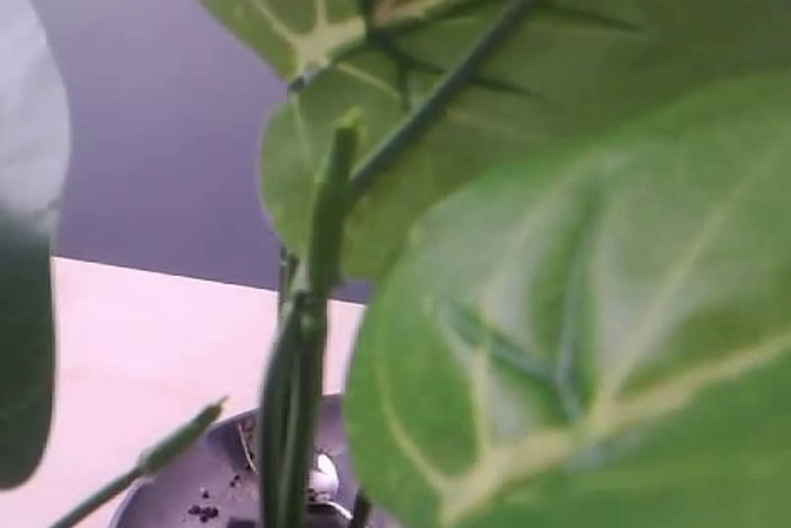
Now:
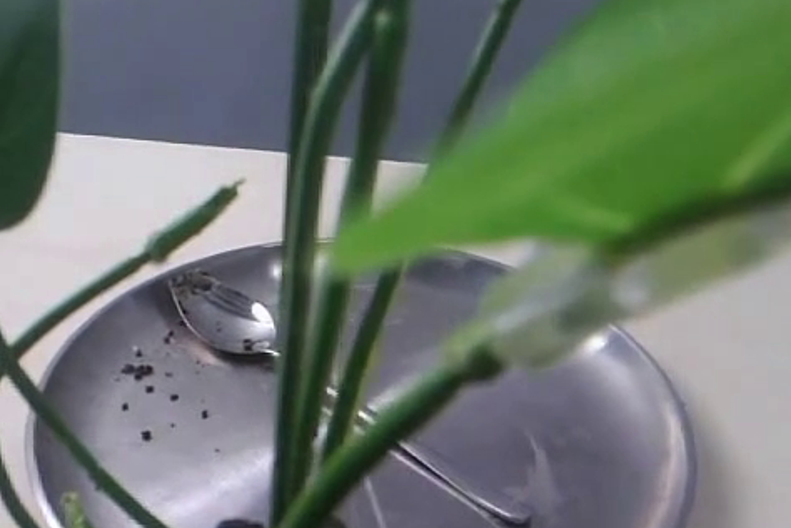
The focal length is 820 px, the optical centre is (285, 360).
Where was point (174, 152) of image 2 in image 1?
[247, 299]
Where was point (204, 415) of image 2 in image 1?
out of view
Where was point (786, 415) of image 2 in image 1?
out of view
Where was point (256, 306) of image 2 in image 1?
[321, 457]
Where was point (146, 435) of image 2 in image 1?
out of view
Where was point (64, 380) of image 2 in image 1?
[135, 518]
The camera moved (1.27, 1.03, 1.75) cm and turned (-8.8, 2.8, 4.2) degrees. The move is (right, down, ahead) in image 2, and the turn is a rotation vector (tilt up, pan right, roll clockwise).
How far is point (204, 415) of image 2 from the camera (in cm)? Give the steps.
Match in image 1: out of view, so can't triangulate
Estimated depth ≈ 35.2 cm
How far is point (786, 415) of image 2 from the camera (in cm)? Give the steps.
Match in image 1: out of view, so can't triangulate
Estimated depth ≈ 34.4 cm
